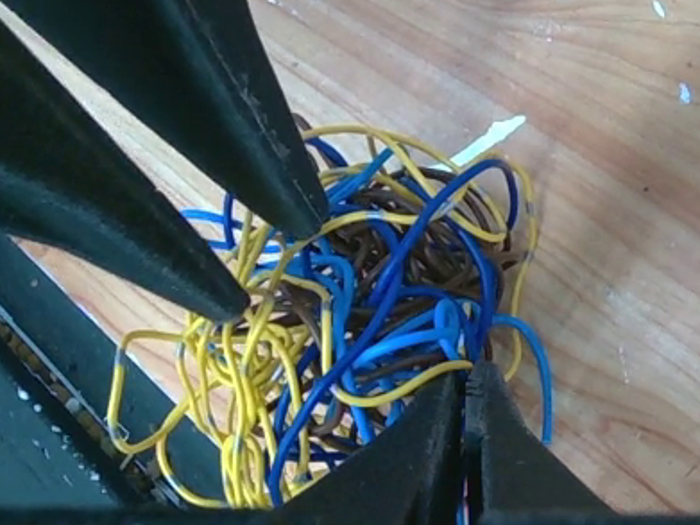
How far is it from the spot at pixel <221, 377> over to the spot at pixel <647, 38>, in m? My estimate is 0.118 meters.
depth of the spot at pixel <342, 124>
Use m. Around 0.199 meters.
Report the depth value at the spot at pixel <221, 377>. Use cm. Maybe 15.7 centimeters.
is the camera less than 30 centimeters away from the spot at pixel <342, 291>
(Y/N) Y
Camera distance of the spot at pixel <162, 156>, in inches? It's roughly 10.1 inches from the lens.
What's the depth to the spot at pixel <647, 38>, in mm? 167 millimeters from the camera.
